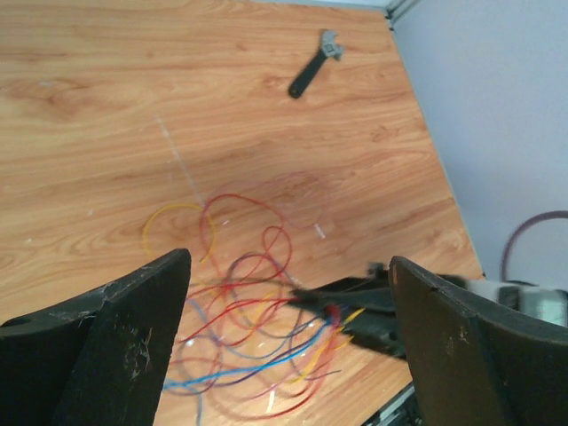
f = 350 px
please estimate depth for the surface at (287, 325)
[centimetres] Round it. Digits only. 50
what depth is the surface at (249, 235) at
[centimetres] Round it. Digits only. 50
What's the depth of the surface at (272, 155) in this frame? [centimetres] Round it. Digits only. 54
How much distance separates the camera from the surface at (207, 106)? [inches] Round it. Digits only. 20
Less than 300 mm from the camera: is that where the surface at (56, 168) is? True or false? False.
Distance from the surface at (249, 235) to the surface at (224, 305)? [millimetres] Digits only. 103
